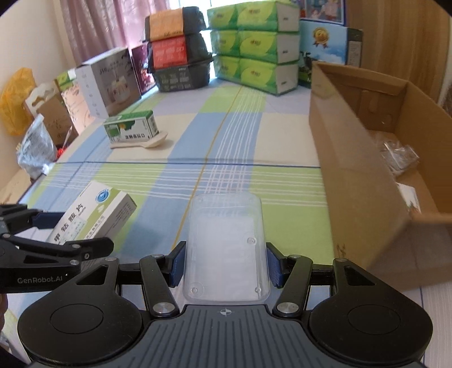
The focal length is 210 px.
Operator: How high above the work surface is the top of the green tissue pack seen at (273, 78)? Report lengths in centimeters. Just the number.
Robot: 7.6
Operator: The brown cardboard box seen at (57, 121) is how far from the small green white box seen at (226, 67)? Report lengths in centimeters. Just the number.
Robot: 102.9
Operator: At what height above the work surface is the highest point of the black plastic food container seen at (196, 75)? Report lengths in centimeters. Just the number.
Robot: 7.3
